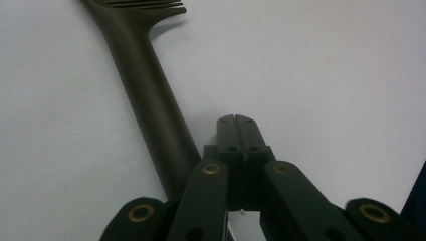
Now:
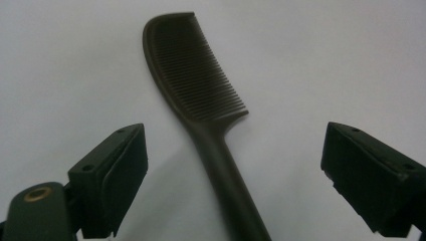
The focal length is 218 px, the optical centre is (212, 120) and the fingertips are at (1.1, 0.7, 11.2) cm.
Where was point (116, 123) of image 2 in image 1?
out of view
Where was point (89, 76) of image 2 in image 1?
out of view
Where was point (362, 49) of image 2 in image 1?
out of view
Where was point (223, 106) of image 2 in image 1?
[152, 0]
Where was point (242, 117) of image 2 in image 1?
[178, 19]
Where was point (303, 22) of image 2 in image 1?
out of view
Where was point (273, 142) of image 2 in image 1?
[217, 54]
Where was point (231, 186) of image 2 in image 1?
[148, 83]
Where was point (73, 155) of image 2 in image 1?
out of view
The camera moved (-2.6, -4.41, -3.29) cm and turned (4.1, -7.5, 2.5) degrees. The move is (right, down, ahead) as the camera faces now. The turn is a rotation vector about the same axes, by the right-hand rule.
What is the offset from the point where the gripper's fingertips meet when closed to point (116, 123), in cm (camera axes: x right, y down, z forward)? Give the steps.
Same point in image 1: out of view, so can't triangulate
Depth by eye ≈ 14.2 cm
Right of the camera = (x − centre x) × depth ÷ focal length = (116 − 212) × 14.2 ÷ 218 = -6.3 cm
Down from the camera = (y − centre y) × depth ÷ focal length = (123 − 120) × 14.2 ÷ 218 = 0.2 cm
Offset = (right, down, depth) − fingertips = (-6.3, 0.2, 14.2) − (1.1, 0.7, 11.2) = (-7.4, -0.5, 3.0) cm
Between the fingers? no
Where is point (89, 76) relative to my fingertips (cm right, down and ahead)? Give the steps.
Same point in image 1: out of view, so can't triangulate
Depth by eye ≈ 15.0 cm
Right of the camera = (x − centre x) × depth ÷ focal length = (89 − 212) × 15.0 ÷ 218 = -8.5 cm
Down from the camera = (y − centre y) × depth ÷ focal length = (76 − 120) × 15.0 ÷ 218 = -3.0 cm
Offset = (right, down, depth) − fingertips = (-8.5, -3.0, 15.0) − (1.1, 0.7, 11.2) = (-9.6, -3.7, 3.8) cm
Between the fingers? no
